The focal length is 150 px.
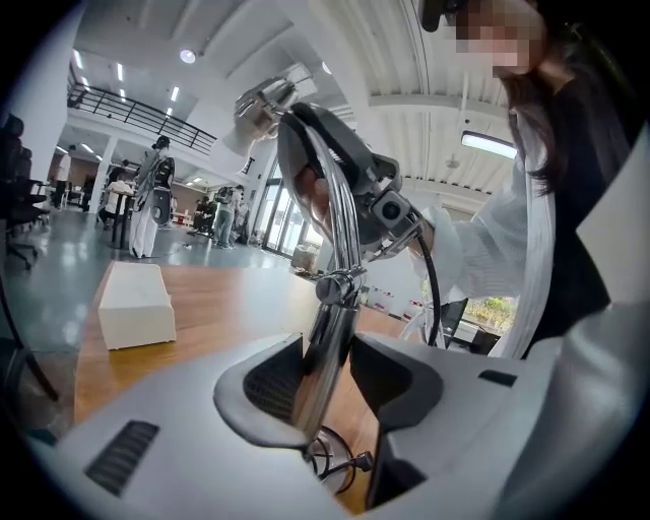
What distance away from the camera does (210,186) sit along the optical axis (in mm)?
5500

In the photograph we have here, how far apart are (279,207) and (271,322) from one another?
5341 millimetres

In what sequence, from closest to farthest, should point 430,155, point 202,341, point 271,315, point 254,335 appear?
point 202,341 → point 254,335 → point 271,315 → point 430,155

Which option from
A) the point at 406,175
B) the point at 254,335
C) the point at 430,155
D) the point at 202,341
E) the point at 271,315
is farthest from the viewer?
the point at 406,175

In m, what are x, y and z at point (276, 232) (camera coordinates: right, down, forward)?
(-1.686, -0.965, 5.184)

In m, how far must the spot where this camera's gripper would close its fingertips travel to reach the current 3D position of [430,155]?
3.081

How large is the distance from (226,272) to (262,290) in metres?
0.242

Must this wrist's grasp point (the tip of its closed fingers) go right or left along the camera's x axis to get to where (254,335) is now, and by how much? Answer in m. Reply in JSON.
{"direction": "left", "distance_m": 0.201}

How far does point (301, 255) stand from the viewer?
406.9 centimetres

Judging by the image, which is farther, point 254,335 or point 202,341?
point 254,335

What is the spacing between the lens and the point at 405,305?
116.99 inches

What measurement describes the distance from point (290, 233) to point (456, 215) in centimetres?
454.7

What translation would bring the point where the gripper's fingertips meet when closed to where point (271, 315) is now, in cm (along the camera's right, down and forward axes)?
(-19.7, 14.4, 40.1)

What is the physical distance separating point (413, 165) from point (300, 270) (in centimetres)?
338.8

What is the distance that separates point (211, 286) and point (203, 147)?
649.5 centimetres

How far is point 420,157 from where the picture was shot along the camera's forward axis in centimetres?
210.8

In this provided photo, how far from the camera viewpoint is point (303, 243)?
463.4 cm

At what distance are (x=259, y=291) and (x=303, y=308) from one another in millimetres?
213

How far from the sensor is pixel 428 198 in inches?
109.15

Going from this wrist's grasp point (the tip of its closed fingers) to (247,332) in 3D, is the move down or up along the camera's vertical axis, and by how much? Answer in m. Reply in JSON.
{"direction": "down", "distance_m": 0.148}

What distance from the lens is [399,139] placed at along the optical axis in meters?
1.905

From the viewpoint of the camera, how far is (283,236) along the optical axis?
5.026 meters

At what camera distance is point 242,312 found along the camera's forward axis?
0.460m

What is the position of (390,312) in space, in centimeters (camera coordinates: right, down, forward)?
(141.2, 114.0, 308.8)

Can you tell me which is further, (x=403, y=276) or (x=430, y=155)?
(x=403, y=276)

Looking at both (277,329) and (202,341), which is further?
(277,329)

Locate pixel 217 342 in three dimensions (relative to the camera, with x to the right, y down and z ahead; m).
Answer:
(-0.254, 0.197, 0.296)
